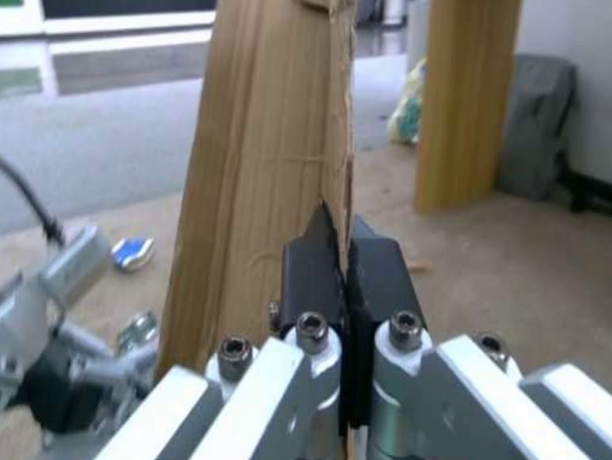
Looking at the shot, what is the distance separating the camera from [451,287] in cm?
101.0

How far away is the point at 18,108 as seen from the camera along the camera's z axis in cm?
241.8

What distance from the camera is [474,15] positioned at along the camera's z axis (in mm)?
1202

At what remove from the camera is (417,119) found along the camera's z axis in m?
1.842

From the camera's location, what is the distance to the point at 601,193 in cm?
138.6

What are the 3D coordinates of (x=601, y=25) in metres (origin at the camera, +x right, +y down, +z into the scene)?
(1.015, -0.529, 1.329)

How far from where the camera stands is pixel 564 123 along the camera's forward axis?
1.376 metres

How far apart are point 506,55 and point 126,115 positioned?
2.113 meters

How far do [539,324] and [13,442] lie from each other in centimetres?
109.1

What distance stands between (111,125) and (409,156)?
1769 millimetres

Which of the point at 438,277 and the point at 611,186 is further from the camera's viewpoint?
the point at 611,186

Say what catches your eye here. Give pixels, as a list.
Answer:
- cardboard strip [267,145]

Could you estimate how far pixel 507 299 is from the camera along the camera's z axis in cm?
96.5

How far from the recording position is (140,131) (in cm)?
216.5

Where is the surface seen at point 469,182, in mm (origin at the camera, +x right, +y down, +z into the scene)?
(603, -133, 1422)

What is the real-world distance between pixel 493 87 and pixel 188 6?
533.8 cm

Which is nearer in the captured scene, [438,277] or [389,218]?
[438,277]

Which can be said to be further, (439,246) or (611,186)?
(611,186)
